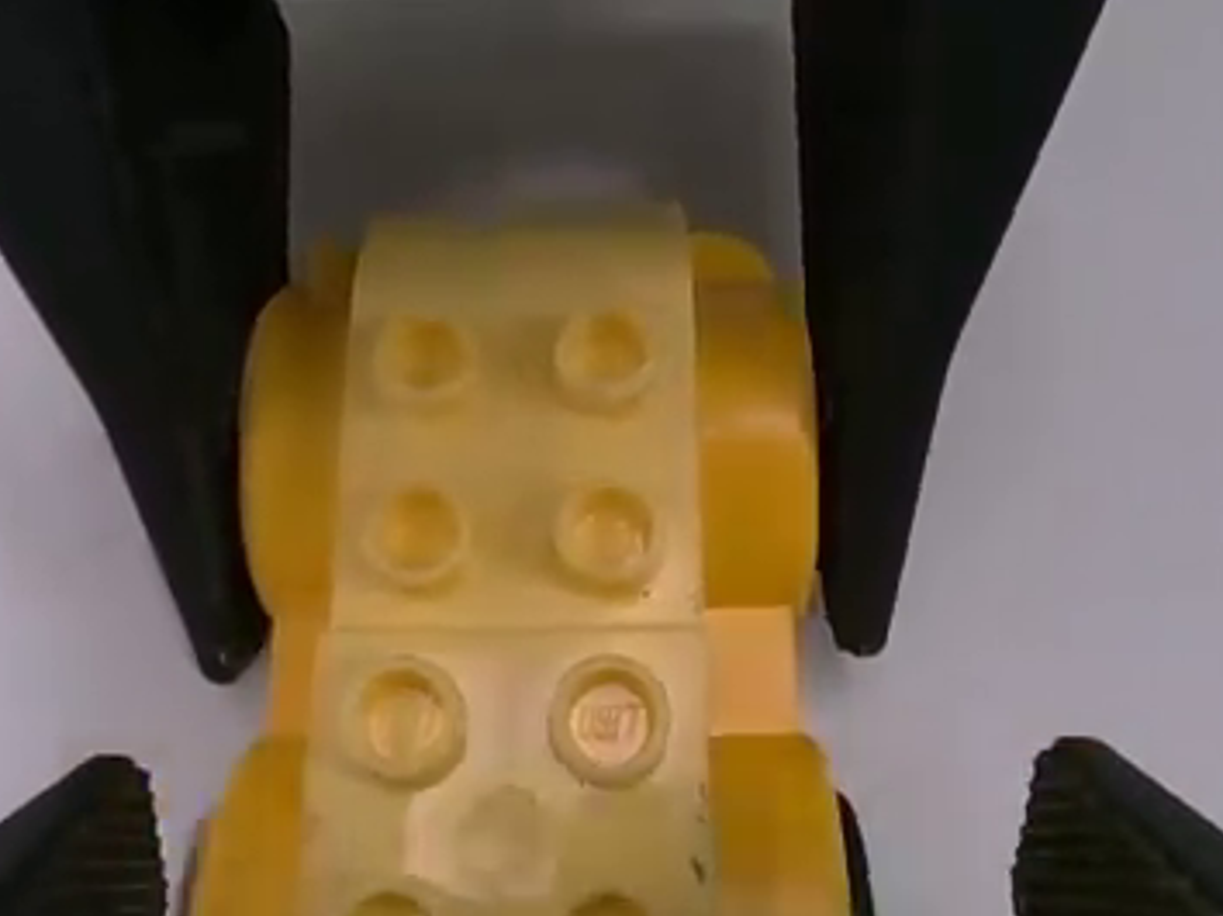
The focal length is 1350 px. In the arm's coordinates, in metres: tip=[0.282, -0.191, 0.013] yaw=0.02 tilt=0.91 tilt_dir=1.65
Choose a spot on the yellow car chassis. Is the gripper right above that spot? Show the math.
Yellow car chassis: at (754, 686)
Spot straight below the gripper: (598, 832)
Gap right in the image ~ 0.012 m
Gap up in the image ~ 0.015 m
Image right, in the arm's axes = (cos(yaw), sin(yaw)) = (cos(0.02), sin(0.02)) = (1.000, 0.020)
Image up, in the arm's axes = (-sin(yaw), cos(yaw)) = (-0.020, 1.000)
Move = gap right * image right + gap up * image up = 0.012 * (1.000, 0.020) + 0.015 * (-0.020, 1.000) = (0.012, 0.015) m
Target = tip + move = (0.282, -0.191) + (0.012, 0.015) = (0.294, -0.176) m
Distance to move = sqrt(0.012**2 + 0.015**2) = 0.019 m
Lined up (within 0.02 m)? 0.019 < 0.02, so yes
